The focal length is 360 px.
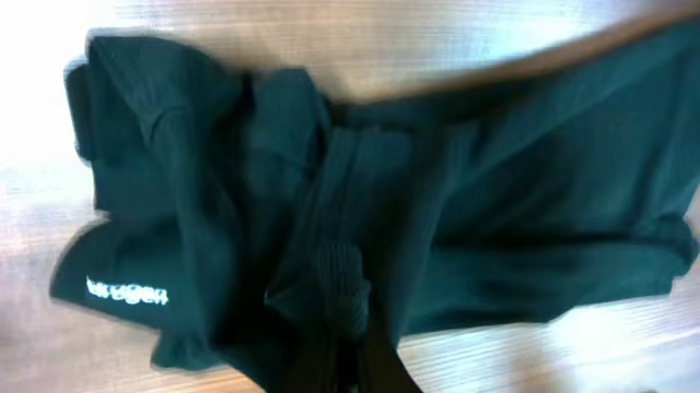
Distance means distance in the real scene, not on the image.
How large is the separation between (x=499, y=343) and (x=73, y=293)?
1.239 ft

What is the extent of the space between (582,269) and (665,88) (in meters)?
0.175

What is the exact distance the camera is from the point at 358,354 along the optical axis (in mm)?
68

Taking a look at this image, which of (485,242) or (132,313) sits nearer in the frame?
(132,313)

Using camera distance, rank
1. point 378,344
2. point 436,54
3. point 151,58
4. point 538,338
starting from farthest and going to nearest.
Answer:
1. point 538,338
2. point 436,54
3. point 151,58
4. point 378,344

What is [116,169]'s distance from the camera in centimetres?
21.3

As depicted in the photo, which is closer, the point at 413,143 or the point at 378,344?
the point at 378,344

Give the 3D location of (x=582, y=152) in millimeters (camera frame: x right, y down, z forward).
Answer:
(203, -40, 309)

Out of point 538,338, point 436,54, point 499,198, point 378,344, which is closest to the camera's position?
point 378,344

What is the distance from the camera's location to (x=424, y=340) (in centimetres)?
34.3

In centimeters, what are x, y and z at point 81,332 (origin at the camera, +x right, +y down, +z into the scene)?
(-19.0, 9.6, 24.8)

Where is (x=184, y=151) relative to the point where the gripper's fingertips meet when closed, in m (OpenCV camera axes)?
(-0.091, -0.059, 0.099)

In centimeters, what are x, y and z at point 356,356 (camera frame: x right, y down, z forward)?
(0.1, 3.0, 6.7)

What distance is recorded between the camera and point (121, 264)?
0.208 meters

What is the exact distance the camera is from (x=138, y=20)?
194 mm

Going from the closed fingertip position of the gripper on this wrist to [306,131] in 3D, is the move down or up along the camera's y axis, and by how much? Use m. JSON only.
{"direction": "up", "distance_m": 0.076}

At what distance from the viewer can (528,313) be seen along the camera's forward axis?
351mm

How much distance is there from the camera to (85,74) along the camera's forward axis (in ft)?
0.630

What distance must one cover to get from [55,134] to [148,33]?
0.263ft

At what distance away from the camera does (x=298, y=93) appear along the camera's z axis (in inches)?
8.56

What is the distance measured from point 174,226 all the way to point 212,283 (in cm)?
4.5

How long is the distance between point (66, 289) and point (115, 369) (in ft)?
0.311

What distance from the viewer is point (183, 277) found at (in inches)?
8.34

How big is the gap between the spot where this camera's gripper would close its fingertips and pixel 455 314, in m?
0.269

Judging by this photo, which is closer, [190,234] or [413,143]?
[190,234]

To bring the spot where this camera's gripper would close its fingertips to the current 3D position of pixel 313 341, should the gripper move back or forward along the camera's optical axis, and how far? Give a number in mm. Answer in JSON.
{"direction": "back", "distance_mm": 23}

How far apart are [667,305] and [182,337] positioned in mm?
552
